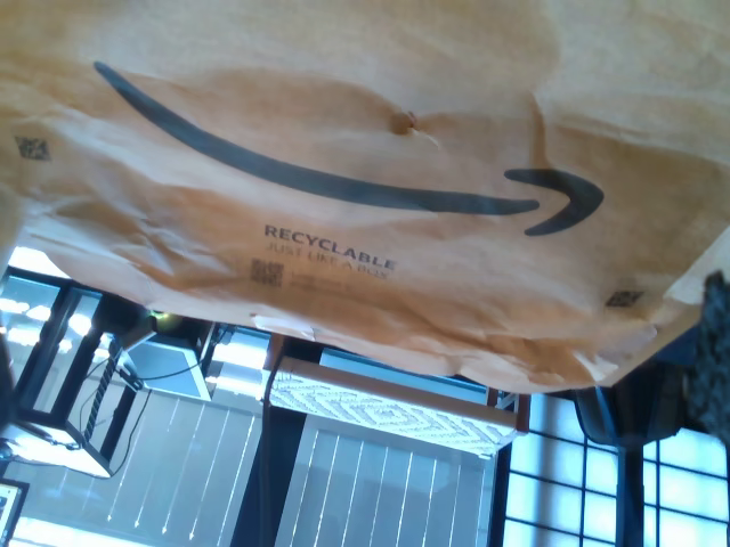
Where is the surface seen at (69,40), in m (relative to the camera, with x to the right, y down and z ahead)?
(-0.143, -0.116, 0.343)

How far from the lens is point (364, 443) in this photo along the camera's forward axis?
268.7cm

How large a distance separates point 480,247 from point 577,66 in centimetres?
16.2

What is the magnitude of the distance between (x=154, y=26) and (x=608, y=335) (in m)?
0.358

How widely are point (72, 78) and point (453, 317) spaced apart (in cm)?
29.3

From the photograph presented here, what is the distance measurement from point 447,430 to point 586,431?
41.9 cm

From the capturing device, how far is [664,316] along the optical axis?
0.470 meters

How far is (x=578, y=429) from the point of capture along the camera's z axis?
8.173ft

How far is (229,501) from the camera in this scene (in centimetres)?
278.4

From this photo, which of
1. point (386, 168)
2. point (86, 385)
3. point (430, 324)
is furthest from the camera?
point (86, 385)

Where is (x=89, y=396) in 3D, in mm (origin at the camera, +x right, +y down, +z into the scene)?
(-706, 305, 1812)

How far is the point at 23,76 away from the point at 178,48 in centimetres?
10.3

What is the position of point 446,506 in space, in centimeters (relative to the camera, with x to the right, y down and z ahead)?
(31.8, 86.2, 263.3)

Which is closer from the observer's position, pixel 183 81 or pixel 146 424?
pixel 183 81

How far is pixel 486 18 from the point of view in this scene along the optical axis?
0.282 metres

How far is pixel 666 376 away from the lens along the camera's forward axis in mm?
1905

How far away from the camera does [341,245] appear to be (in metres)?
0.471

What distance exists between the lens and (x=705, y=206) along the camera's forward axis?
0.375m

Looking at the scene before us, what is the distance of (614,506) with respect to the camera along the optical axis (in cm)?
238.4

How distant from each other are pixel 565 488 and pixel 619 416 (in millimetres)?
574

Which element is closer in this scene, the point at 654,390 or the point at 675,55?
the point at 675,55

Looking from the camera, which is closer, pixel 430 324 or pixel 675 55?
pixel 675 55

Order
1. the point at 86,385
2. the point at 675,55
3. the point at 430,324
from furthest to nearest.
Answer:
the point at 86,385
the point at 430,324
the point at 675,55
